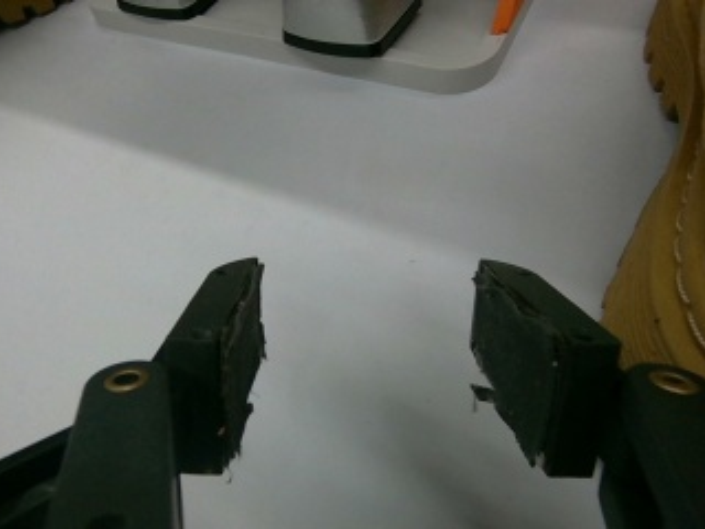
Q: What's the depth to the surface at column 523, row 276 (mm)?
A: 92 mm
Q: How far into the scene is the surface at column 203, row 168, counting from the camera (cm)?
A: 19.5 cm
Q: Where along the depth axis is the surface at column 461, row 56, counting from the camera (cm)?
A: 20.6 cm
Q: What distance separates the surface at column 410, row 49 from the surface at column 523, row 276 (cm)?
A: 15.6 cm
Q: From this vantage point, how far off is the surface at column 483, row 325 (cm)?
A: 9.6 cm
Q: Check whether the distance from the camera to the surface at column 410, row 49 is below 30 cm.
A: yes
